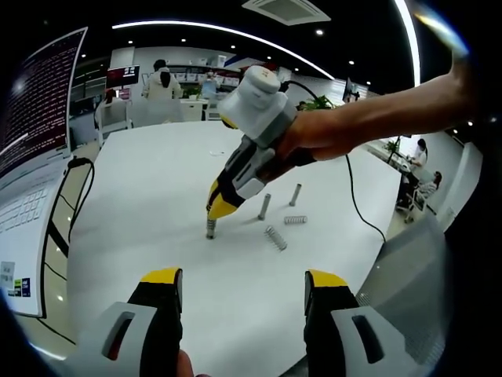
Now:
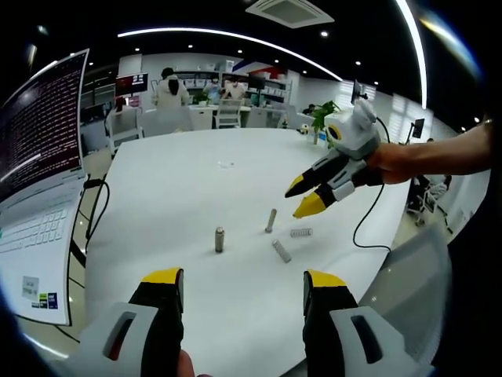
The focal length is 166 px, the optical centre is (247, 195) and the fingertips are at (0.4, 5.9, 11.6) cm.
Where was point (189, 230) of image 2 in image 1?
[179, 216]
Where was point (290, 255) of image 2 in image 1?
[286, 243]
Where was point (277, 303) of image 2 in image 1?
[273, 294]
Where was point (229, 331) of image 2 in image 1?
[225, 327]
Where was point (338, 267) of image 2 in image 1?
[335, 255]
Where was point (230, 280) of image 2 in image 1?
[223, 269]
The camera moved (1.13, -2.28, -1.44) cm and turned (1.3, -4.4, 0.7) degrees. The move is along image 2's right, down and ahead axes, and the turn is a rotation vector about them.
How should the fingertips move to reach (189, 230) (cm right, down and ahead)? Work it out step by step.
Same point in image 1: (179, 216)
Lens distortion: small
Without the rotation = (179, 216) rotated by (-1.3, 4.4, -0.7) degrees = (194, 220)
Disparity in y = 220 − 230 = -10 px
Pixels from centre = 220 − 195 = 25 px
Depth = (focal length × move down − pixels from centre × move ahead) / disparity = (166 × (-2.28) − 25 × (-1.44)) / (-10) = (-378.48 − (-36)) / (-10) = -342.48 / (-10) = 34.2 cm
Right of the camera ≈ -12.6 cm
Down from the camera ≈ 7.5 cm
From the fingertips = (right, down, depth) − fingertips = (-12.6, 7.5, 34.2) − (0.4, 5.9, 11.6) = (-13.0, 1.6, 22.6) cm
Between the fingers? no
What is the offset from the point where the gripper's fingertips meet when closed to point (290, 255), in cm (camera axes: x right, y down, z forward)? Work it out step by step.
Same point in image 1: (286, 243)
Lens distortion: too large to triangulate
Estimated depth ≈ 30.6 cm
Right of the camera ≈ 8.7 cm
Down from the camera ≈ 11.8 cm
From the fingertips = (right, down, depth) − fingertips = (8.7, 11.8, 30.6) − (0.4, 5.9, 11.6) = (8.3, 5.9, 19.0) cm
Between the fingers? no
